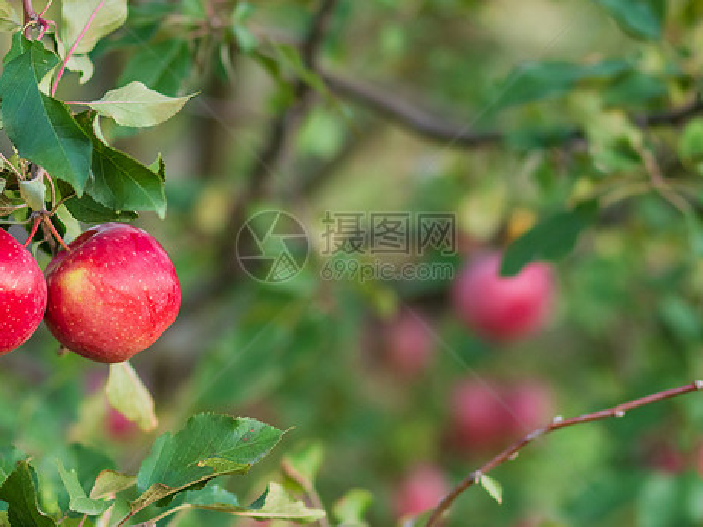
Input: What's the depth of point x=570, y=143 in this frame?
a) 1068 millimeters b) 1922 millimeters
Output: a
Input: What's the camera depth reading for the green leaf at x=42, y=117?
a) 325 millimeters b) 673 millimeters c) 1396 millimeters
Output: b
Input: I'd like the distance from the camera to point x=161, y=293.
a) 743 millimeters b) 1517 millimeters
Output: a
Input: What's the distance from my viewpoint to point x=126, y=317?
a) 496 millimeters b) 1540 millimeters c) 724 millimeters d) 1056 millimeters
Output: c
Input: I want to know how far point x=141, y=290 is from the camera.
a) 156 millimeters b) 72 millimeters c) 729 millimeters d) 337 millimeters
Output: c
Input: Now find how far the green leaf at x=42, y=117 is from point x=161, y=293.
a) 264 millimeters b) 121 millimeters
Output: b
